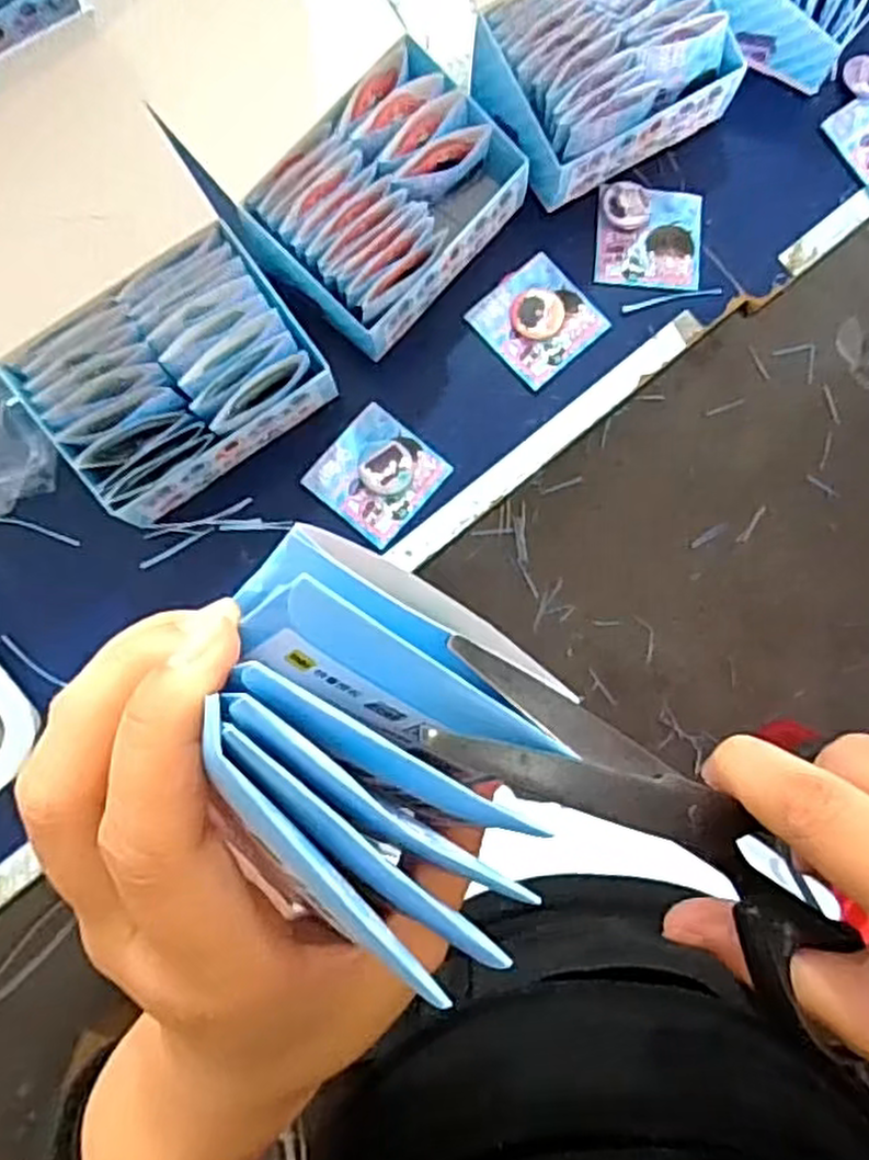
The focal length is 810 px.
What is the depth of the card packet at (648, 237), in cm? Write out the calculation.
Edge pixels: (633, 182), (633, 287)
Physical size ≈ 7.0 cm
Apparent size = 287 − 182 = 105 px
Distance from the camera = focal length × physical size / apparent size = 810 × 7.0 / 105 = 54.0 cm
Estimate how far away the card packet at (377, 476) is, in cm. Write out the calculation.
Edge pixels: (413, 433), (340, 518)
Physical size ≈ 7.0 cm
Apparent size = √((413 − 340)² + (518 − 433)²) = 112 px
Distance from the camera = focal length × physical size / apparent size = 810 × 7.0 / 112 = 50.6 cm
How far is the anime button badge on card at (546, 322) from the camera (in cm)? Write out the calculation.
Edge pixels: (503, 277), (578, 356)
Physical size ≈ 7.1 cm
Apparent size = √((578 − 503)² + (356 − 277)²) = 109 px
Distance from the camera = focal length × physical size / apparent size = 810 × 7.1 / 109 = 52.8 cm
